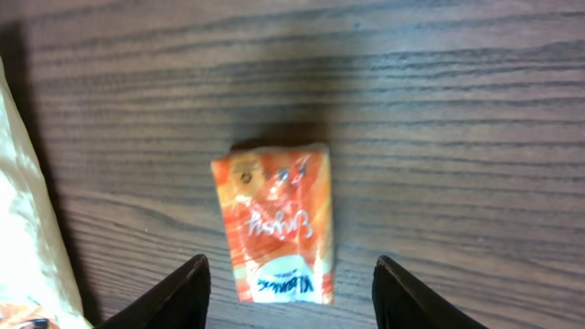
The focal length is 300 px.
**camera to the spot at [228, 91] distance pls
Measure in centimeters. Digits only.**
14.9

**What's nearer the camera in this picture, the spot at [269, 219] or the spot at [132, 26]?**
spot at [269, 219]

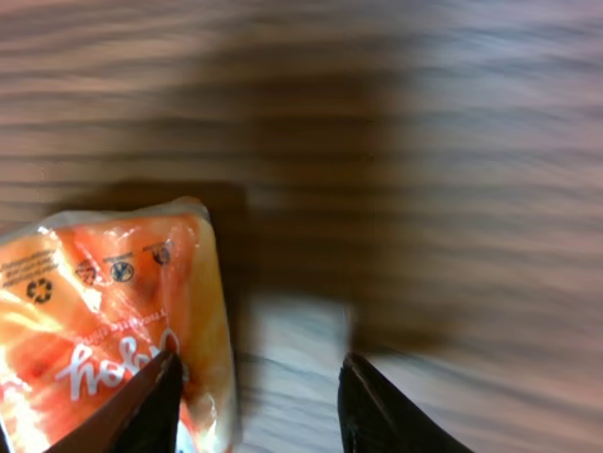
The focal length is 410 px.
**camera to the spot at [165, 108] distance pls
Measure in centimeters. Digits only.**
9.2

